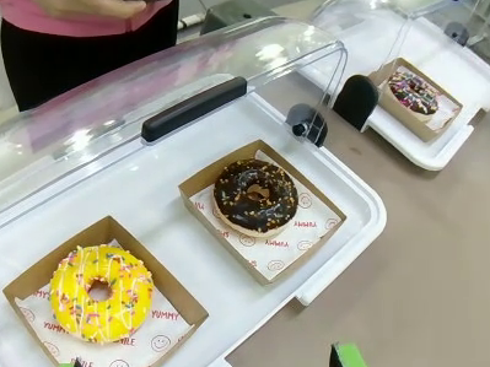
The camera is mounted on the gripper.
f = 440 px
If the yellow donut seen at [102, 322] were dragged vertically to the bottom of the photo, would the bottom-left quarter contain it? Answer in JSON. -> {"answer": "yes"}
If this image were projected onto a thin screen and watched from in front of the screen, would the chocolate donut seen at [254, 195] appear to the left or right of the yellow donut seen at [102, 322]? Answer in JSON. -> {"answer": "right"}
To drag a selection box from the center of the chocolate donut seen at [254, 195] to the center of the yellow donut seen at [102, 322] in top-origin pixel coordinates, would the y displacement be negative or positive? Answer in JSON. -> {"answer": "positive"}
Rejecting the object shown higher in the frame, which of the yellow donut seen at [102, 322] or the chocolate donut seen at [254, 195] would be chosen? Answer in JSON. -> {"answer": "the yellow donut"}
